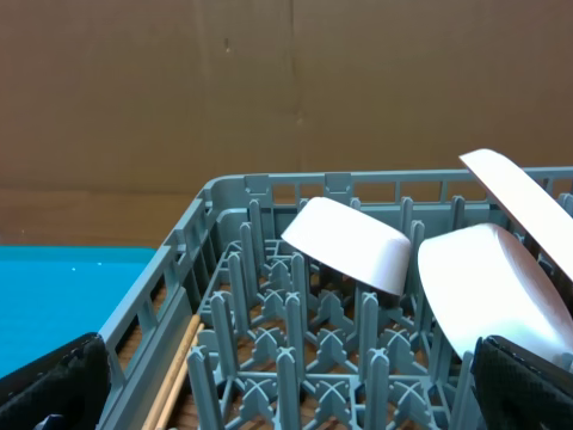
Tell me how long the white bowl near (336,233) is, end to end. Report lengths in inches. around 4.0 in
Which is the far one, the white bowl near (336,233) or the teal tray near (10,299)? the teal tray
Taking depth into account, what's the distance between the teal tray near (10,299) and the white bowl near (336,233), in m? around 0.377 m
